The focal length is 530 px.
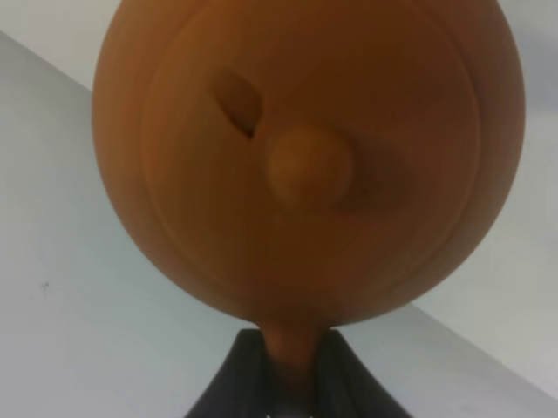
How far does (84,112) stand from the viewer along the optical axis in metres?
0.309

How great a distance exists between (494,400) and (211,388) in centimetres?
37.3

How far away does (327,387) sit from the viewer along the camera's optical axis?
0.308ft

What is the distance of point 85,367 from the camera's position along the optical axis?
32.9cm

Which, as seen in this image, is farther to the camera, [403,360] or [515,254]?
[403,360]

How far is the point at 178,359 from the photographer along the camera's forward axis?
13.58 inches

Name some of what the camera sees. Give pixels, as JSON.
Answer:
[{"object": "teapot", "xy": [306, 156]}]

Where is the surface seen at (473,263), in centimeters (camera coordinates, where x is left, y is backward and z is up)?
(-10.9, -30.6, -2.9)

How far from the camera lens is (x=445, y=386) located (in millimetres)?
395

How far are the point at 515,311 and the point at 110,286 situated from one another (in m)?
0.247

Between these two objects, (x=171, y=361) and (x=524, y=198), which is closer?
(x=524, y=198)

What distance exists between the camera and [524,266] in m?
0.291

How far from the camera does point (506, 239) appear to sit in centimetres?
28.1

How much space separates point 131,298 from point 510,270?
224mm

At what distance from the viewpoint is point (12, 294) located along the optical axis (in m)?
0.308

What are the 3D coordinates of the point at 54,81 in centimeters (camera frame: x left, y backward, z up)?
(13.1, -30.6, 7.5)

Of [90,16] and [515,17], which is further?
[90,16]

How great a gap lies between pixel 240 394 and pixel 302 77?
0.053 meters
